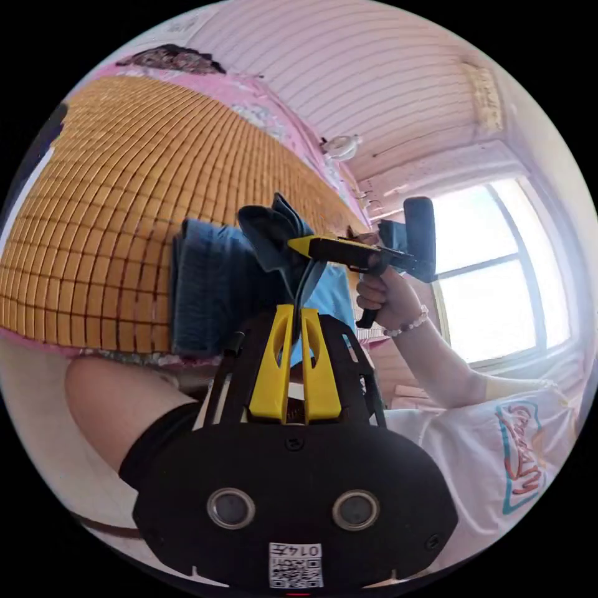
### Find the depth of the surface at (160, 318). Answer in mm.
It's about 202 mm away.

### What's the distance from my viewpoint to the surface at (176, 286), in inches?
The camera is 8.8 in from the surface at (176, 286).

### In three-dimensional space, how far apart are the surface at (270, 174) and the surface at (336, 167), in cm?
I'd say 113.8 cm.

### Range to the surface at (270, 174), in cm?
49.7 cm from the camera.

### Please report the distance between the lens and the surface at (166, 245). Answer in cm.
Roughly 22.3 cm from the viewpoint.

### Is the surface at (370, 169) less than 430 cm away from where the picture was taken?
Yes

